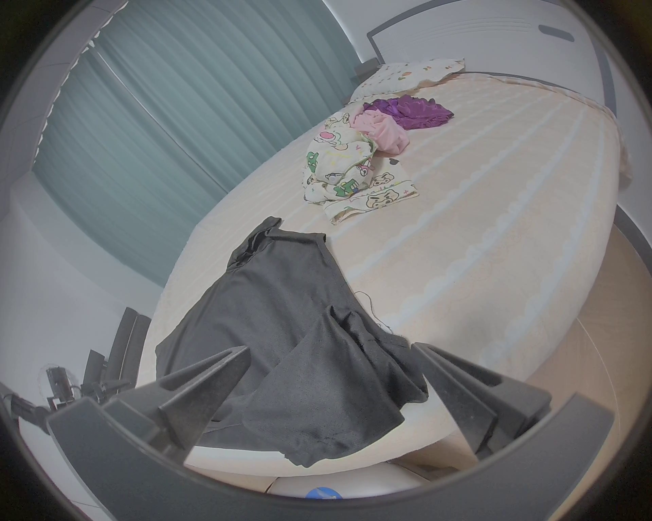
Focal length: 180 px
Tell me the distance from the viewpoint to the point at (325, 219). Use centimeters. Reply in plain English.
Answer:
The camera sees the point at (325, 219) at a depth of 30.4 cm.
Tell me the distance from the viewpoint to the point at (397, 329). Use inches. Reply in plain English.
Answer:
The distance from the camera to the point at (397, 329) is 5.8 in.
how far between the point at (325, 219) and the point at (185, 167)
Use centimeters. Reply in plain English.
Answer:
The direct distance between the point at (325, 219) and the point at (185, 167) works out to 168.7 cm.
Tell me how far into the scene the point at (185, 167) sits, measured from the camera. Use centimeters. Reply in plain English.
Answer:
The distance from the camera to the point at (185, 167) is 117.5 cm.
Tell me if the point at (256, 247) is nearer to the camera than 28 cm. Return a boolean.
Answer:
False
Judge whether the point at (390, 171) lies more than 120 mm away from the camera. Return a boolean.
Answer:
True
